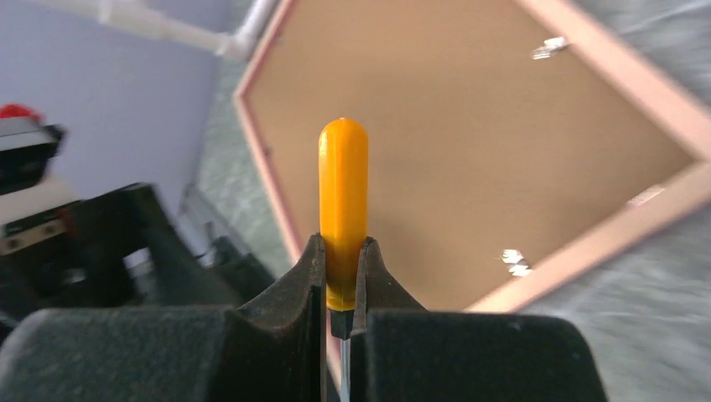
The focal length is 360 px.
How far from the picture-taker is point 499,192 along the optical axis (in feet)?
0.83

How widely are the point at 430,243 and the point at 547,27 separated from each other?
0.560 ft

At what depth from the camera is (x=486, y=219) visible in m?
0.26

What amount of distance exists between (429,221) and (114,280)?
0.24 m

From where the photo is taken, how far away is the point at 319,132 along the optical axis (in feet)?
1.33

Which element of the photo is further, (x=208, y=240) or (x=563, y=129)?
(x=208, y=240)

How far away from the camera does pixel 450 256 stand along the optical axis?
27.7 centimetres

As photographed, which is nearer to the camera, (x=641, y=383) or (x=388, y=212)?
(x=641, y=383)

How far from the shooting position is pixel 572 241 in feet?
0.71

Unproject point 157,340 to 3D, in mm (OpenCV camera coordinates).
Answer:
(-18, 12, 31)

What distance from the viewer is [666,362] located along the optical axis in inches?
7.56

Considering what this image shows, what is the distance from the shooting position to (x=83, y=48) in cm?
53.2

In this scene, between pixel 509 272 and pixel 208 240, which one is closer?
pixel 509 272

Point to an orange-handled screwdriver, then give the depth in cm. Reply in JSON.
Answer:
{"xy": [343, 188], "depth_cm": 12.5}

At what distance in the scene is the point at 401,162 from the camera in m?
0.32

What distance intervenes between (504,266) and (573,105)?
11.1cm

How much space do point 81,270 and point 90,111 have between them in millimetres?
444

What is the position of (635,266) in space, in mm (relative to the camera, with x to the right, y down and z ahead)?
(154, 38, 203)
